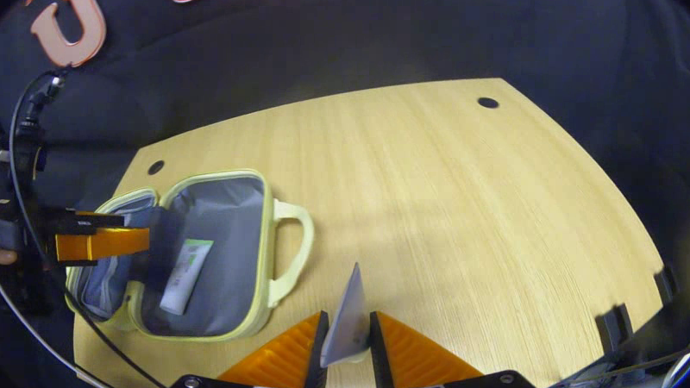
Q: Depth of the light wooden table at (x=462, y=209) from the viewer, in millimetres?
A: 402 millimetres
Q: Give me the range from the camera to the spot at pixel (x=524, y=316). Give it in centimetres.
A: 26.6 centimetres
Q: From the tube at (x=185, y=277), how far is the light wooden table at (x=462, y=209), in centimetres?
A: 43.4 centimetres
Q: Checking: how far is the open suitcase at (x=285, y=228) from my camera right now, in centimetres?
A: 40.8 centimetres
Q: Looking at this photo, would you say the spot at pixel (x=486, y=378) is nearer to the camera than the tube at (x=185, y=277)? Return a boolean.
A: true
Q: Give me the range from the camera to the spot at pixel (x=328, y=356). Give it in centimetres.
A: 9.1 centimetres
